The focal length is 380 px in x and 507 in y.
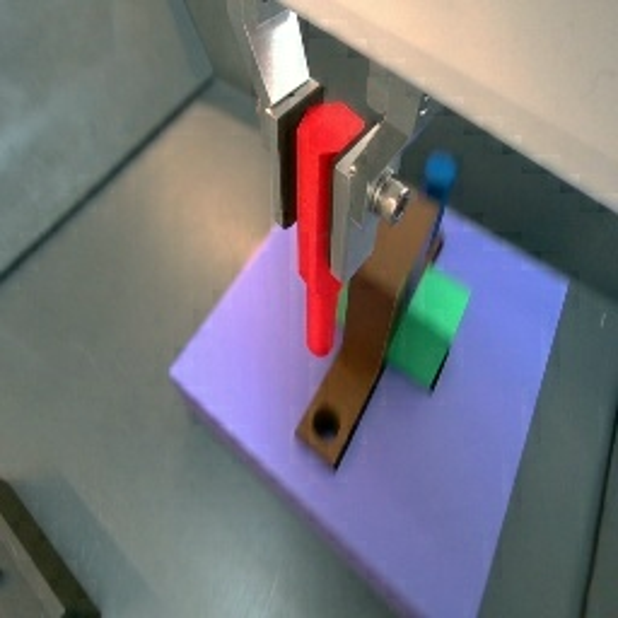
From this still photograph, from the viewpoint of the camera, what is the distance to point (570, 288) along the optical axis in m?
0.369

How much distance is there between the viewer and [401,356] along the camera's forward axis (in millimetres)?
266

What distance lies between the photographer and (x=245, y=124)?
1.584 ft

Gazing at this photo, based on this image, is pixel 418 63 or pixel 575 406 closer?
pixel 418 63

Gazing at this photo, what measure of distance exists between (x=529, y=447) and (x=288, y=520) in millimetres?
200

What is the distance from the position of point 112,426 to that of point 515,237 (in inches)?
16.03

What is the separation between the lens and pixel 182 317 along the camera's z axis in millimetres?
361

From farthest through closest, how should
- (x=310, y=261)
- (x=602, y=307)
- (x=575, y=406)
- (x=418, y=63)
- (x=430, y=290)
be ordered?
1. (x=602, y=307)
2. (x=575, y=406)
3. (x=430, y=290)
4. (x=310, y=261)
5. (x=418, y=63)

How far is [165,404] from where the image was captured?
1.064 ft

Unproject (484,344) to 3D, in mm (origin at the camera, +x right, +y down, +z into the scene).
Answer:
(138, 20, 284)

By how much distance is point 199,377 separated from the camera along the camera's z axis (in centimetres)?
27.6

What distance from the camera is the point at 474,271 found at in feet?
1.026

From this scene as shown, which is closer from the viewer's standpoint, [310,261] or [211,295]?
[310,261]

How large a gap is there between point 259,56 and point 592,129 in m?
0.095

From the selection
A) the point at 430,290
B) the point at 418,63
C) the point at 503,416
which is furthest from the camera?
the point at 503,416

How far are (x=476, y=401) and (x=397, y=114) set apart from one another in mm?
207

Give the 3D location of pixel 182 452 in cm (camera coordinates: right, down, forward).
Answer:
(-9.8, 8.8, 30.6)

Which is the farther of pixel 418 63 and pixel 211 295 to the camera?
pixel 211 295

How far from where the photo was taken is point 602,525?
0.893ft

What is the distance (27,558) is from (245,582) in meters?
0.138

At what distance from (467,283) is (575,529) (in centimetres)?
15.8

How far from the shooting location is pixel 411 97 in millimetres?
98

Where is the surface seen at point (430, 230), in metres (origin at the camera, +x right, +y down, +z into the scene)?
(0.079, -0.036, 0.230)
